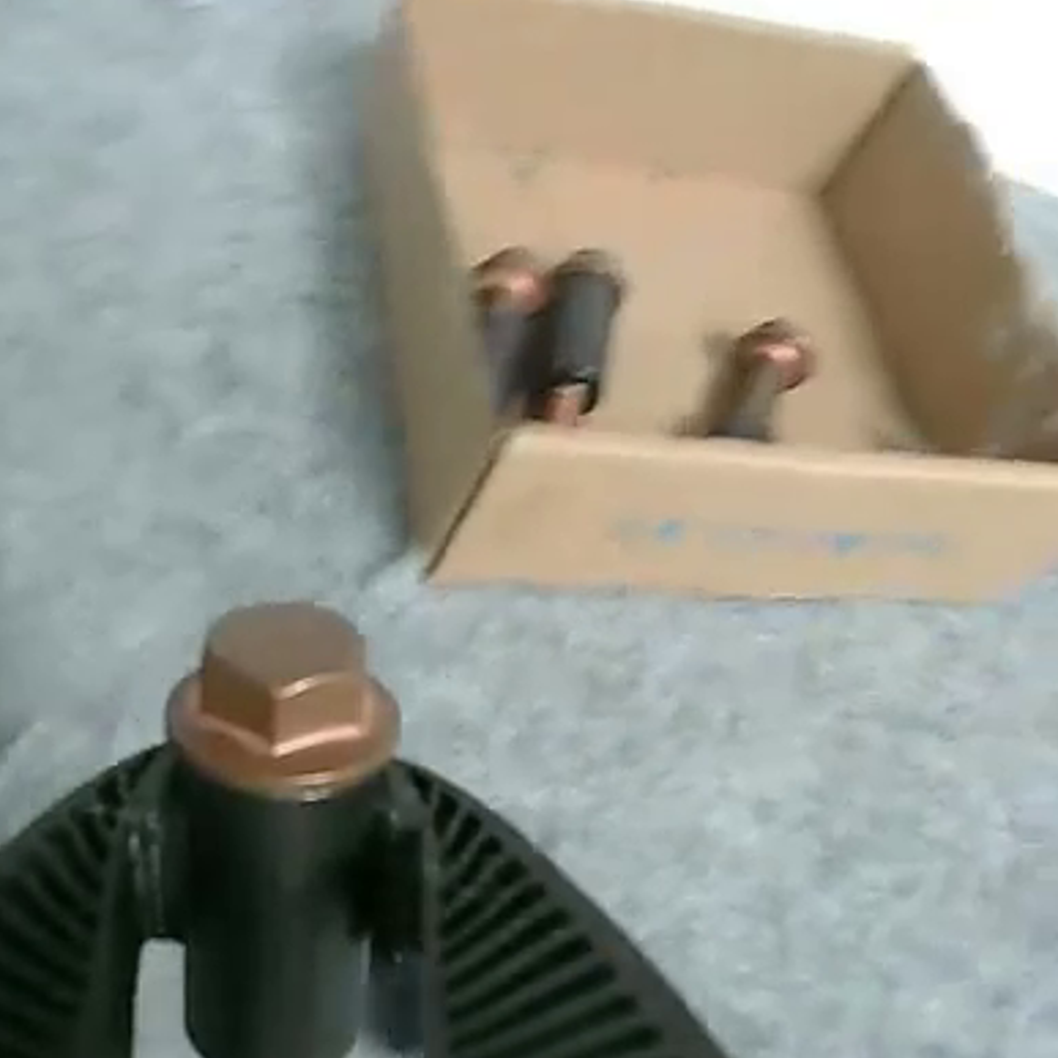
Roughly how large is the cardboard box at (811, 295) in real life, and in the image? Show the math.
Actual span: about 16.4 cm
Endpoints: (384, 276), (1050, 307)
Apparent span = sqrt((1050 - 384)^2 + (307 - 276)^2) = 667 px
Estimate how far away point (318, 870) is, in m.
0.109
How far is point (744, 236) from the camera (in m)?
0.371
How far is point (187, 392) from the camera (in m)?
0.289
